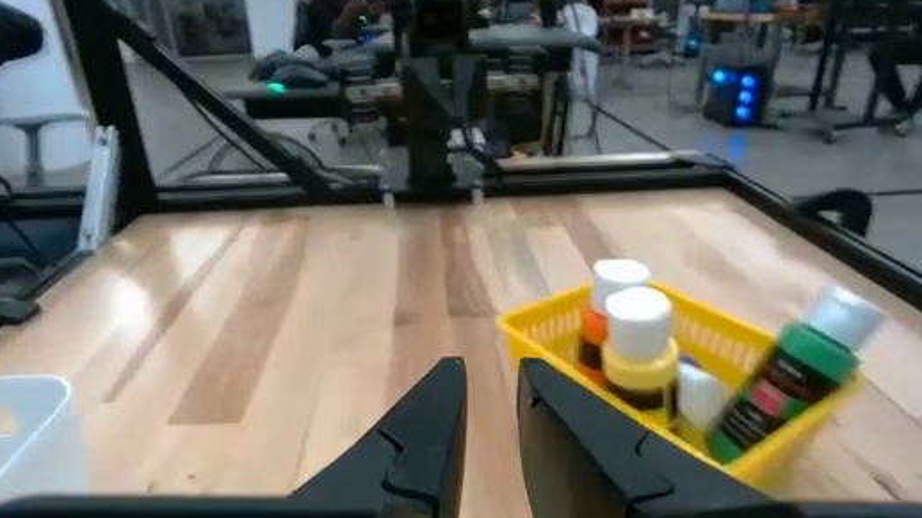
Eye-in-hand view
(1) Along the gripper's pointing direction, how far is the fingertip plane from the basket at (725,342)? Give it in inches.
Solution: 7.9 in from the fingertips.
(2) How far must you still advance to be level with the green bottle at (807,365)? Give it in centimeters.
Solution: Roughly 13.7 cm ahead of the tips.
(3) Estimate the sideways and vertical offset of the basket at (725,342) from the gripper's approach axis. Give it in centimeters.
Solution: The alignment correction needed for the basket at (725,342) in the gripper's frame is 15.3 cm right and 9.2 cm down.
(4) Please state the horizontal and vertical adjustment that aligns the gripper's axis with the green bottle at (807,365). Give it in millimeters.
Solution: It's 158 mm right and 73 mm down in the gripper's frame.
